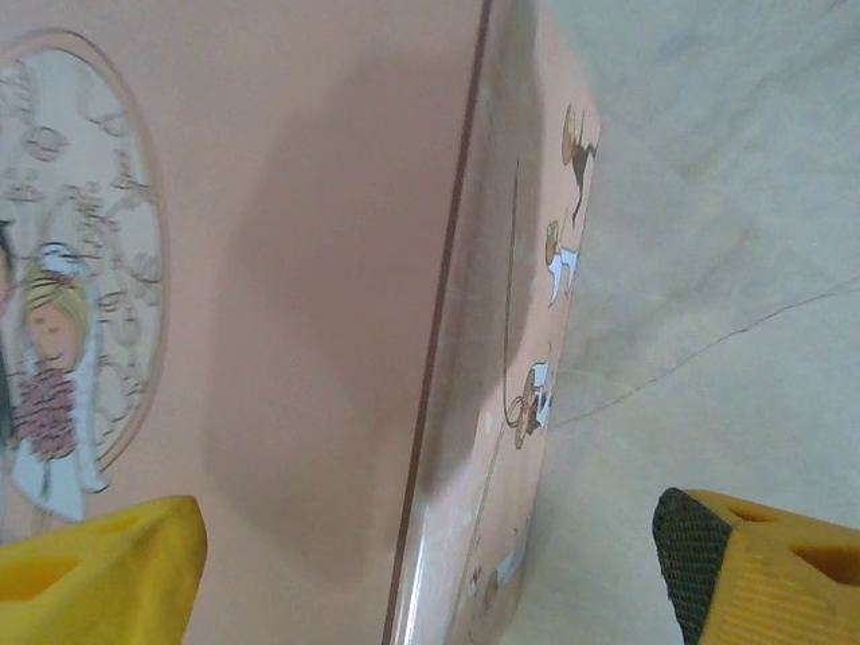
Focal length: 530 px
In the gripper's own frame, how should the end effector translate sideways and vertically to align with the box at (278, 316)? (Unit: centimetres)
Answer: It's 3 centimetres to the left and 3 centimetres up in the gripper's frame.
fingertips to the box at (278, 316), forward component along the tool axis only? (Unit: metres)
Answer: Something like 0.02 metres.
